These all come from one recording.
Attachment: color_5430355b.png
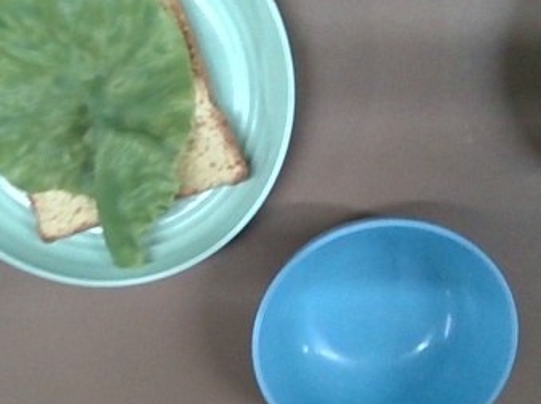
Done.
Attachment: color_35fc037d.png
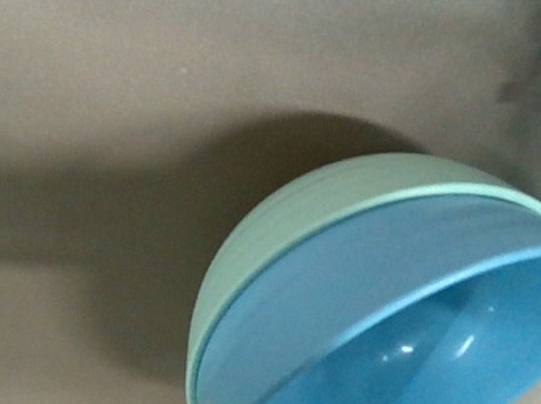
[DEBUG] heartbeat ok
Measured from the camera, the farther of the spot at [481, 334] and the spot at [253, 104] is the spot at [481, 334].
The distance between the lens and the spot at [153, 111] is 190 mm.
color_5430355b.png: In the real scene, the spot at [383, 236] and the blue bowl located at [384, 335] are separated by 68 mm, point to point.
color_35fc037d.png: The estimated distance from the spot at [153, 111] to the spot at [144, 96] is 5 mm.
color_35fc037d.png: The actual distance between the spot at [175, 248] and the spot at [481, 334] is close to 121 mm.
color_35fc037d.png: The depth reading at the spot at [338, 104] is 204 mm.
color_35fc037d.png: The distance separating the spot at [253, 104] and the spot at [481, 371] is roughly 135 mm.
